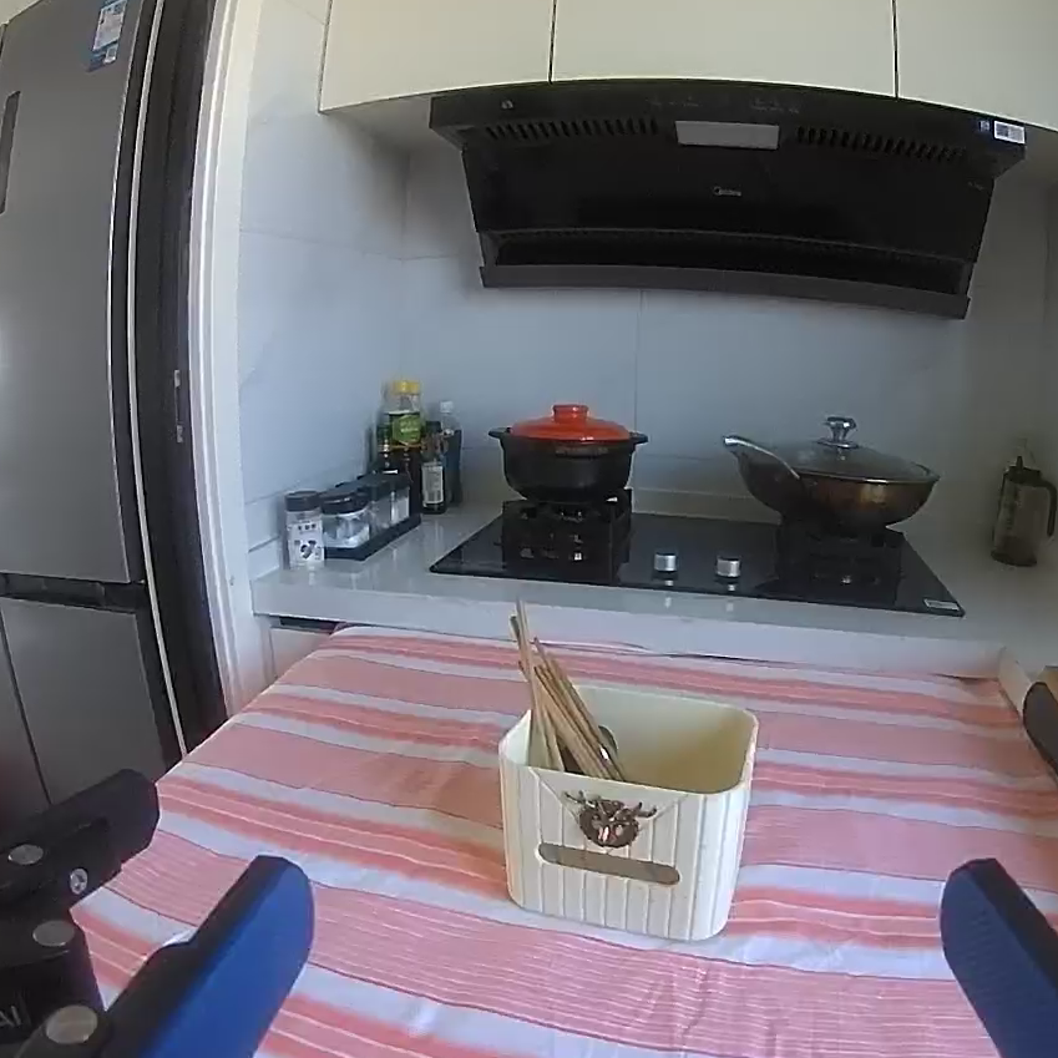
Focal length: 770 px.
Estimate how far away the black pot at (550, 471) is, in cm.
121.3
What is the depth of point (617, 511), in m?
1.24
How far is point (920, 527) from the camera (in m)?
1.42
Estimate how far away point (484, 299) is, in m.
1.39
